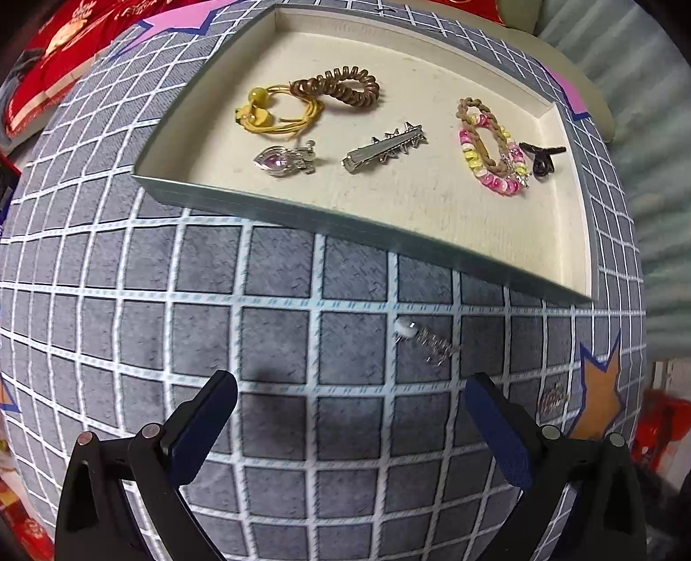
Query: Identify the one closer to the camera: the surface at [289, 281] or the surface at [466, 157].
Result: the surface at [289, 281]
Query: How far is the surface at [466, 157] from the surface at [447, 511] (m)?
Result: 0.236 m
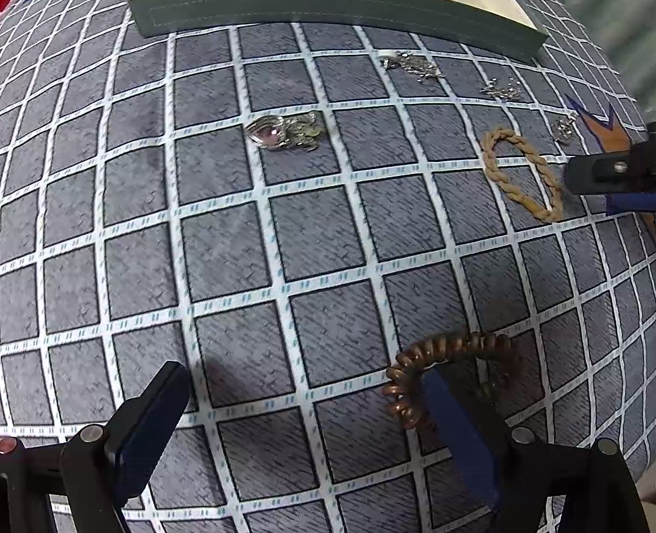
Query: Identify the one closer to the camera: the surface at [546, 196] or the surface at [289, 411].
Result: the surface at [289, 411]
Query: How far is the surface at [67, 305] from the surface at [357, 216] (m)?
Result: 0.138 m
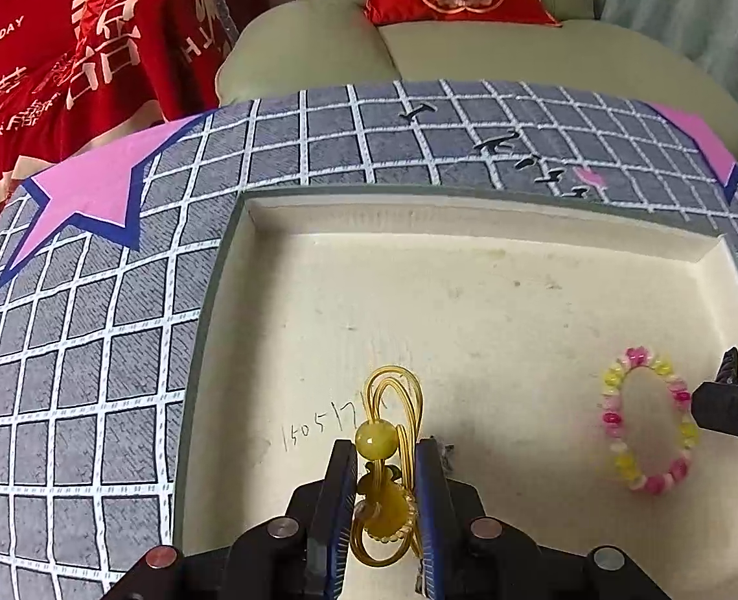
Query: Identify the one closer to the camera: the surface at [173, 81] or the surface at [265, 507].
Result: the surface at [265, 507]
Query: How far is the surface at [527, 100] from the surface at [455, 266] (m)?
Result: 0.202 m
